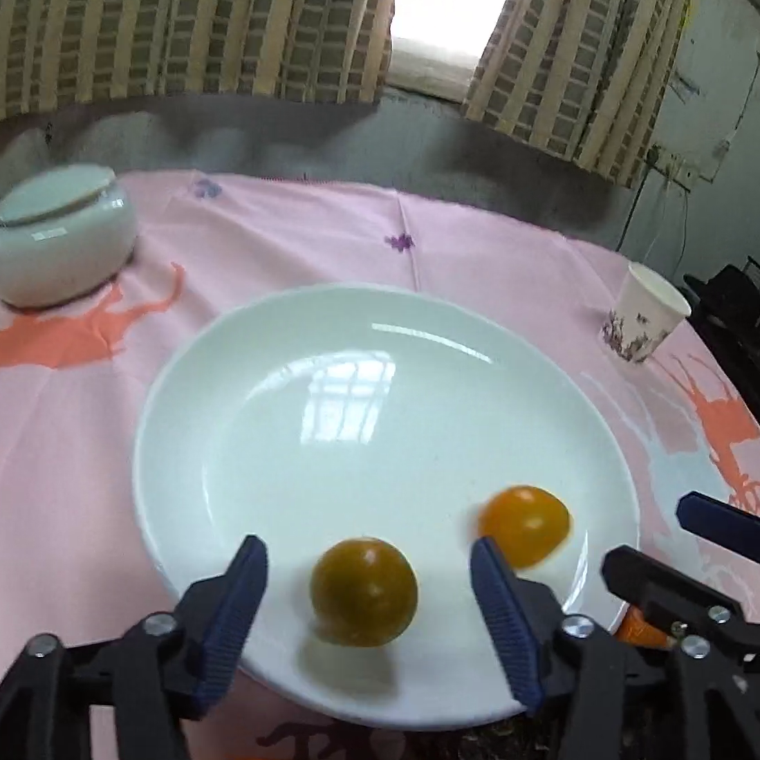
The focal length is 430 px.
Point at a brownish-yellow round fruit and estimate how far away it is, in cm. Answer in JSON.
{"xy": [361, 586], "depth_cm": 13.4}
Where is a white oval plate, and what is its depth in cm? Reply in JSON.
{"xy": [326, 414], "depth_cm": 23.2}
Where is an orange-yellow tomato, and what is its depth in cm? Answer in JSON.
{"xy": [526, 520], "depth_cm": 17.5}
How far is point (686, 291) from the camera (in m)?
1.060
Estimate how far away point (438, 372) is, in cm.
27.0
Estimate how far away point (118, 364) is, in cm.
22.5
